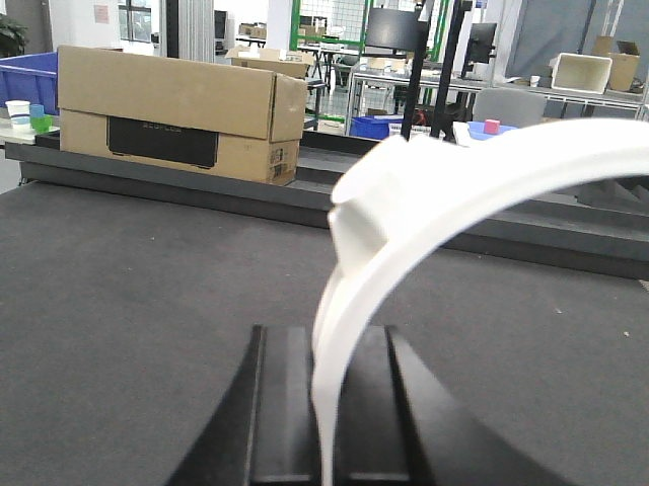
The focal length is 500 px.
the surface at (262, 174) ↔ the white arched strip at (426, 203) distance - 94.6 cm
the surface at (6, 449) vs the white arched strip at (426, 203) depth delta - 37.8 cm
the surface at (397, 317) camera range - 73.5 cm
